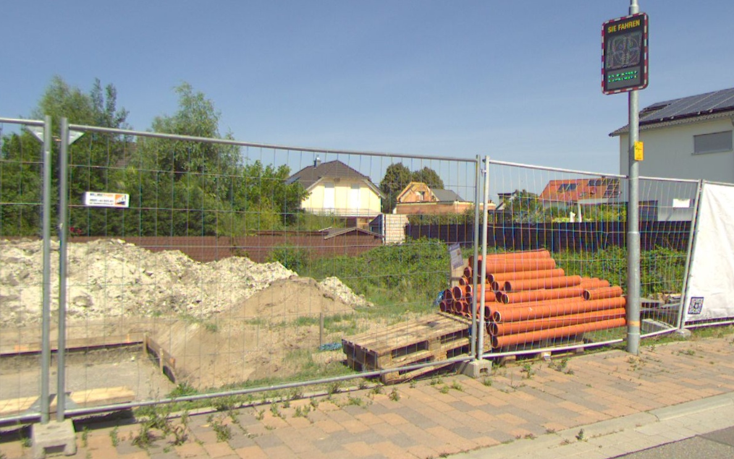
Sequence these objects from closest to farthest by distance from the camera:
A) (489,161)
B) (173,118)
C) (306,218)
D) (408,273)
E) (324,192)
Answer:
(489,161) < (408,273) < (173,118) < (306,218) < (324,192)

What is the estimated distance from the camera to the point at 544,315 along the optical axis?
20.1ft

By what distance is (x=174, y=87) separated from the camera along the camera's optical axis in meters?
35.3

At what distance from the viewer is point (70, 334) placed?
1995 cm

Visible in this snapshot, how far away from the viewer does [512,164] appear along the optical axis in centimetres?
597

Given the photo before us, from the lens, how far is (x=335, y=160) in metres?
59.1

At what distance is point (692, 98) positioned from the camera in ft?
85.7

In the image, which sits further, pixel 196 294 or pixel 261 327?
pixel 196 294

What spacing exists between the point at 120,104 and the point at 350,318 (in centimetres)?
2185

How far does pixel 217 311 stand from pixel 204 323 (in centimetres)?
167

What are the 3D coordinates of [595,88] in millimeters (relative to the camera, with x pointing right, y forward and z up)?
(2570, 6667, 1515)

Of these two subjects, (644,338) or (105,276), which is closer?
(644,338)

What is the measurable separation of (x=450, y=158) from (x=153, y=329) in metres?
17.9

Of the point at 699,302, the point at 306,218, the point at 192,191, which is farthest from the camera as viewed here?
the point at 306,218

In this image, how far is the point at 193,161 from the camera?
35587 millimetres

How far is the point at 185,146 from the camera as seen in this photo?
3645cm

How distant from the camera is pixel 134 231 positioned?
31.5 meters

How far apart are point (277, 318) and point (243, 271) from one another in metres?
5.04

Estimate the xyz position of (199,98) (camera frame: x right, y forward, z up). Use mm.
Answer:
(-9601, 35512, 7283)

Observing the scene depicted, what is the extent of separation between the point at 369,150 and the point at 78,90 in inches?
1464

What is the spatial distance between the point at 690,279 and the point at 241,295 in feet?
50.2

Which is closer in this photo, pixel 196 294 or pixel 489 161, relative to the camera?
pixel 489 161

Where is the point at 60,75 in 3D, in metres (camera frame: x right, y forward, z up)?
(-18.38, 37.44, 8.92)
